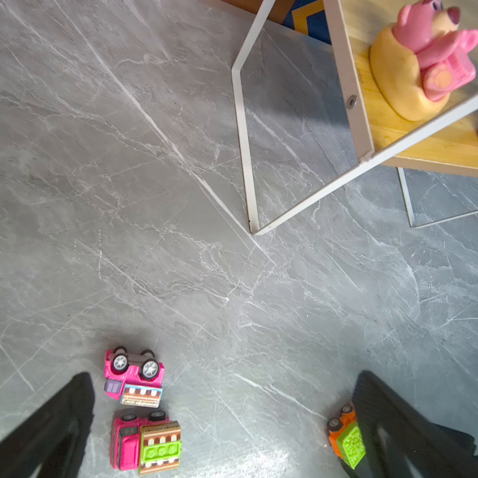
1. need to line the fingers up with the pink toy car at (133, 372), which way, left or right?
left
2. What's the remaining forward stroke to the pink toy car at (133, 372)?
77 millimeters
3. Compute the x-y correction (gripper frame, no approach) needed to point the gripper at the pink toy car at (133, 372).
68 millimeters to the left, then 91 millimeters down
